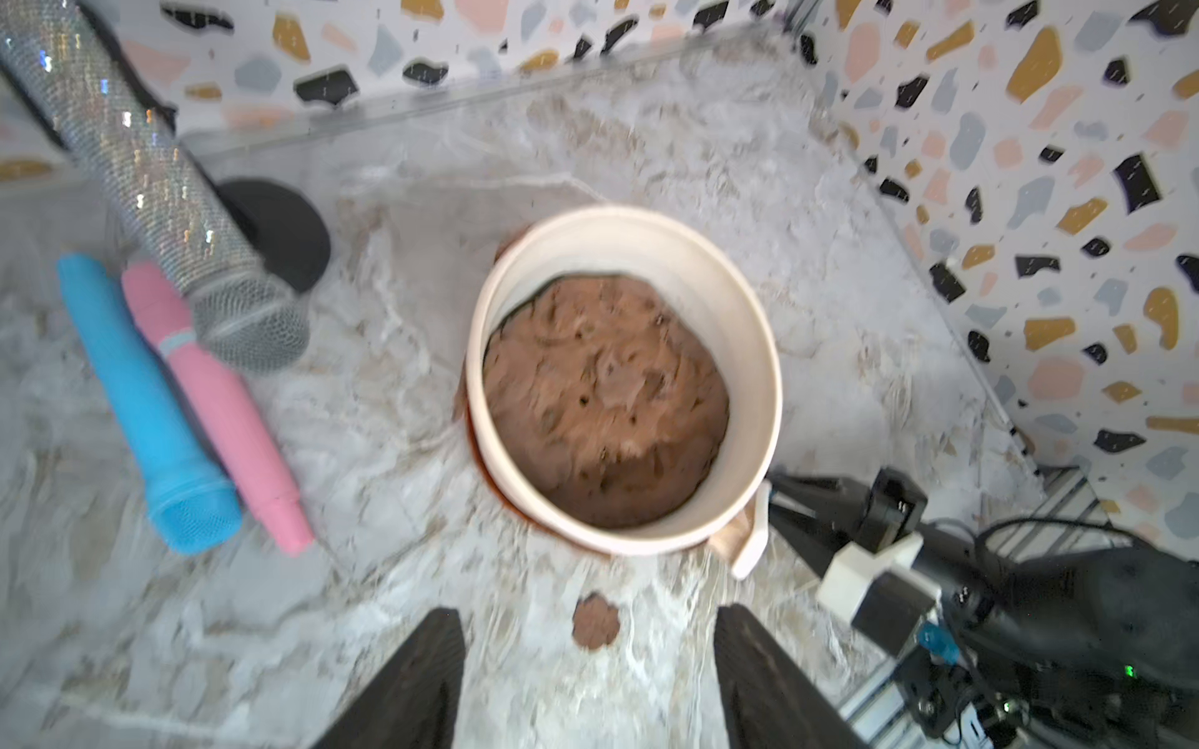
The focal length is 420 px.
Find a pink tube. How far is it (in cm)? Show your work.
Position in the image: (214, 388)
Edges: (134, 264), (307, 545)
Size in pixels = sqrt((307 - 134)^2 + (545 - 264)^2) = 330 px
Real size: about 23.5 cm
Depth = focal length * real size / size in pixels = 420 * 23.5 / 330 = 29.9 cm
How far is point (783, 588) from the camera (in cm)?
42.6
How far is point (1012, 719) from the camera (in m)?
0.429
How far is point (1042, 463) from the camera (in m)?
0.602
